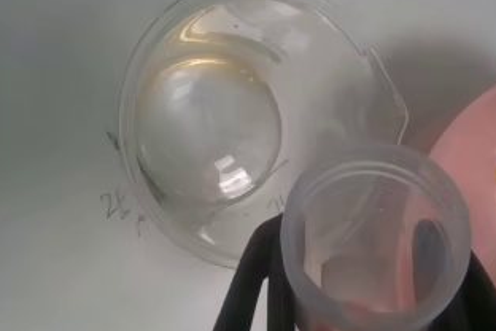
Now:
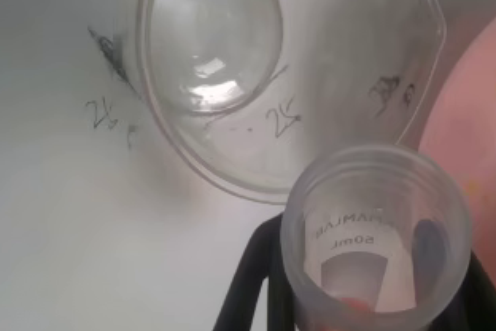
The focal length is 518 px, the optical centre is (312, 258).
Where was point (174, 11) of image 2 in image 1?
[181, 116]
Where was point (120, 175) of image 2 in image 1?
[128, 261]
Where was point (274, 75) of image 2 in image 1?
[274, 169]
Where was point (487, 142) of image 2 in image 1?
[487, 227]
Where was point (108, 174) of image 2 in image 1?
[117, 260]
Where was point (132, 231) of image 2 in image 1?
[138, 315]
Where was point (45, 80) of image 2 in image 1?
[64, 175]
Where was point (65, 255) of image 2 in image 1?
out of view
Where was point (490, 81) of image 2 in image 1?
[483, 170]
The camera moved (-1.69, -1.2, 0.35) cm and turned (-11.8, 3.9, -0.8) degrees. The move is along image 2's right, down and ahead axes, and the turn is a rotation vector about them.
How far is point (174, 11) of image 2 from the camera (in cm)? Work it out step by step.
Same point in image 1: (181, 116)
Lens distortion: small
Corrected for the turn = (181, 116) rotated by (11.8, -3.9, 0.8) degrees = (133, -14)
Shift in x = 133 - 174 = -41 px
Pixels from centre = 133 - 312 = -179 px
Depth = (focal length * move right - pixels from centre * move ahead) / shift = (518 * (-1.69) - (-179) * 0.35) / (-41) = (-875.42 - (-62.65)) / (-41) = -812.77 / (-41) = 19.8 cm
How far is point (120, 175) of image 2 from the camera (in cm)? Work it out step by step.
Same point in image 1: (128, 261)
Lens distortion: small
Corrected for the turn = (128, 261) rotated by (11.8, -3.9, 0.8) degrees = (83, 148)
Shift in x = 83 - 120 = -37 px
Pixels from centre = 83 - 312 = -229 px
Depth = (focal length * move right - pixels from centre * move ahead) / shift = (518 * (-1.69) - (-229) * 0.35) / (-37) = (-875.42 - (-80.15)) / (-37) = -795.27 / (-37) = 21.5 cm
